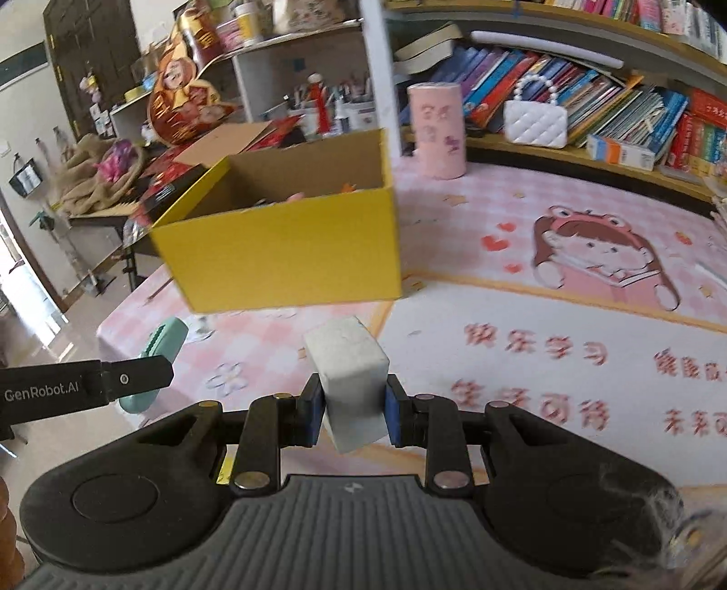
Operator: Could you check which is nearer to the camera, the spot at pixel (x=166, y=133) or the white block located at (x=350, y=368)?
Robot: the white block located at (x=350, y=368)
Operator: At what distance from the camera does the spot at pixel (x=377, y=394) appear?
Robot: 126 mm
Operator: I want to know how far the spot at pixel (x=367, y=312) is from the camera.
Robot: 336 mm
Operator: The spot at pixel (x=407, y=183) — depth?
Robot: 551 mm
Operator: So how far away from us is the spot at pixel (x=386, y=299) in this picture?
Robot: 342 mm
